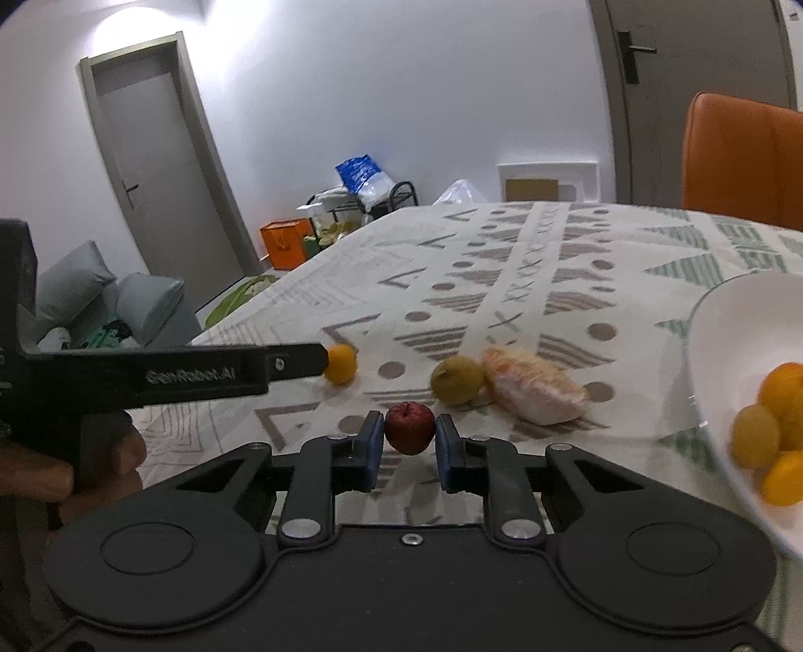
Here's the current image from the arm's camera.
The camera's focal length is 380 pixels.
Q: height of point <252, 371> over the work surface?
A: 0.074 m.
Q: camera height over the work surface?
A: 0.148 m.
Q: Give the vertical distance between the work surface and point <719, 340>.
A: 0.025 m.
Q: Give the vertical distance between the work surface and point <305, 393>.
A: 0.000 m.
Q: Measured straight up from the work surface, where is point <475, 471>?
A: 0.064 m.
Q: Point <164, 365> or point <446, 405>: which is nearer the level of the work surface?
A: Point <446, 405>.
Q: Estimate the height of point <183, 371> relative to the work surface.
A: 0.093 m.
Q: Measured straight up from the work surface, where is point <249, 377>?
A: 0.073 m.
